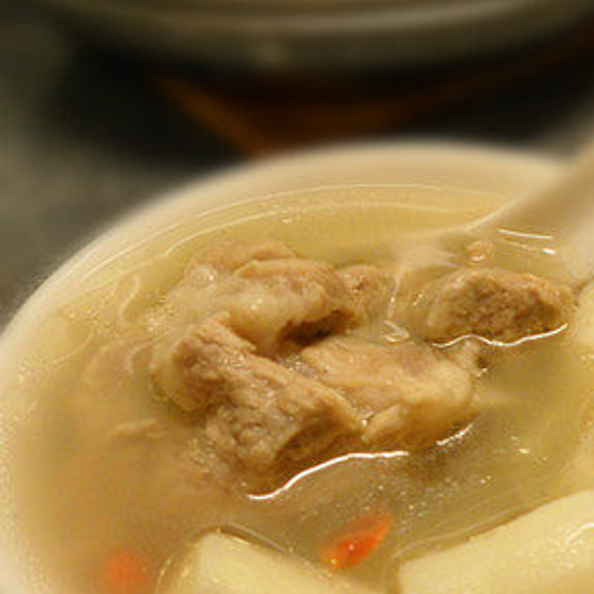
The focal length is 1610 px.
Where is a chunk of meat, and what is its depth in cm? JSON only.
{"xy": [270, 297], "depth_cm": 27.6}
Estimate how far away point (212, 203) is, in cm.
29.5
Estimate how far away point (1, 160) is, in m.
0.316
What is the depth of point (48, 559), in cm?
25.6
